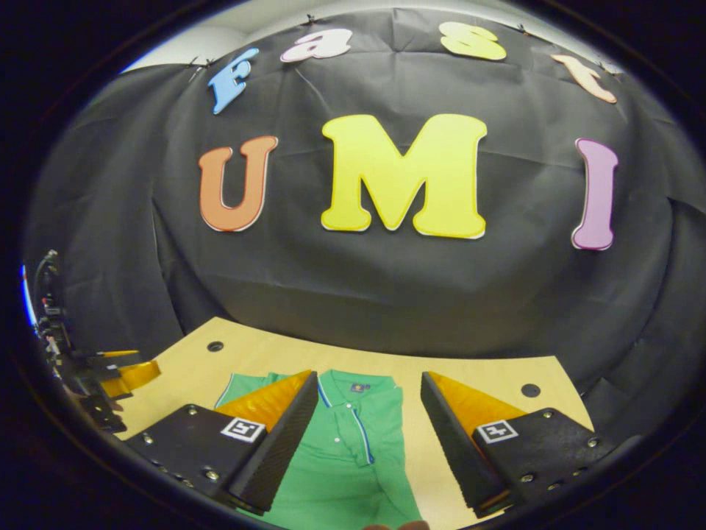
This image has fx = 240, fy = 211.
distance from camera to pixel (487, 254) ... 43 centimeters.
sensor-to-pixel (378, 351) distance ... 60 centimeters.
depth of pixel (517, 238) ... 40 centimeters.
